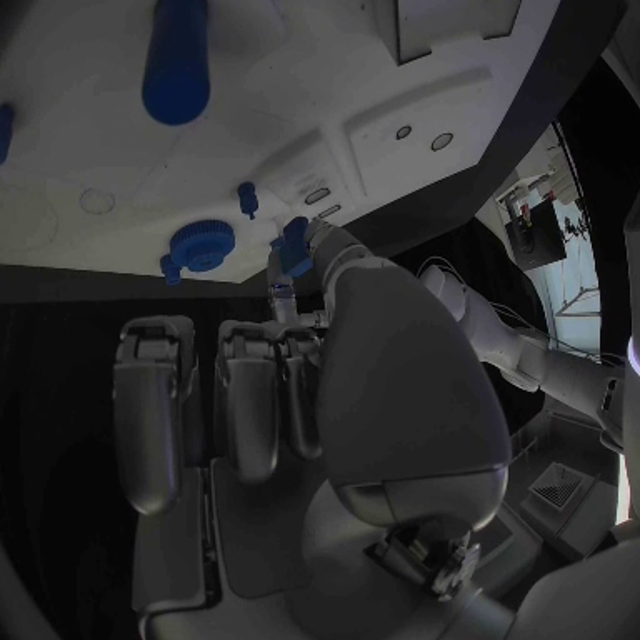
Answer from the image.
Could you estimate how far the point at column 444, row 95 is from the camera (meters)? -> Its depth is about 0.11 m.
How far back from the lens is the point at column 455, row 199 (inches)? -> It's 13 in away.
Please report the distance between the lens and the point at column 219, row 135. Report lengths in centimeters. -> Roughly 10 cm.
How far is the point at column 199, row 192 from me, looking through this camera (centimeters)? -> That's 13 cm.
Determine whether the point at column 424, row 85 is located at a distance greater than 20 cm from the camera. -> No
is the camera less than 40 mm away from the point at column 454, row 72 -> No
